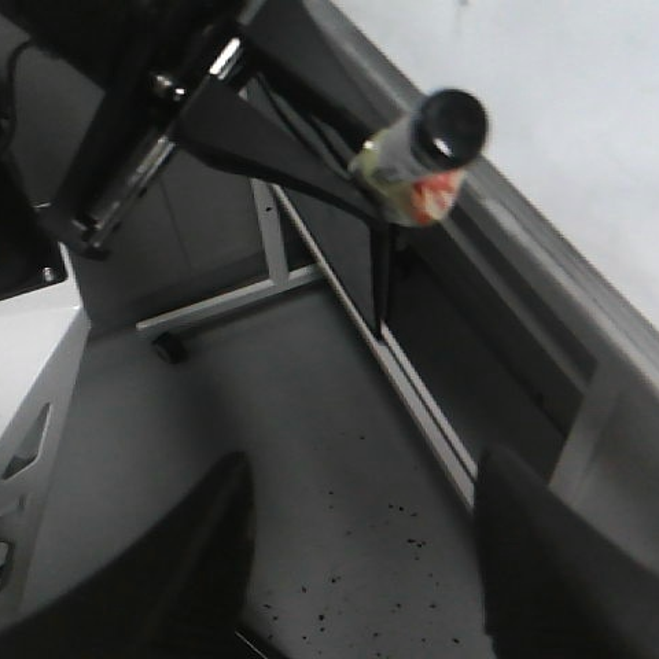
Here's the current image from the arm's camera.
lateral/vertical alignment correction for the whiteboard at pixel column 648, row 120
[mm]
Right 126 millimeters and up 46 millimeters.
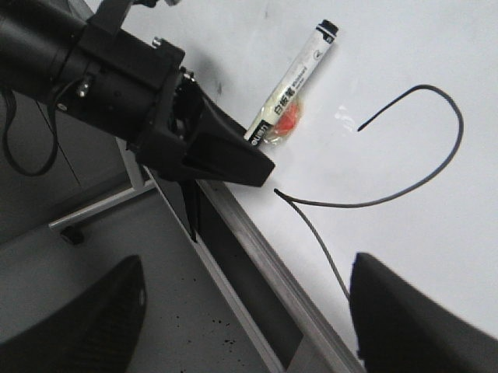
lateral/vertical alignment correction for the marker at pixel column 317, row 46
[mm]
Right 47 millimeters and up 64 millimeters.
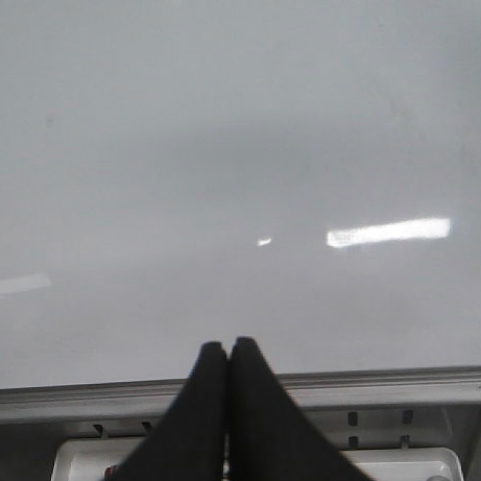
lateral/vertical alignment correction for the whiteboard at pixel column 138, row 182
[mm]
Left 51 millimeters and up 2 millimeters.
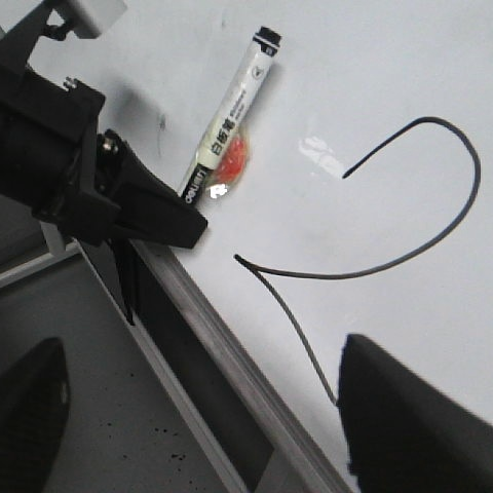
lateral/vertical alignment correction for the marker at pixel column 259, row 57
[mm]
Right 30 millimeters and up 66 millimeters.
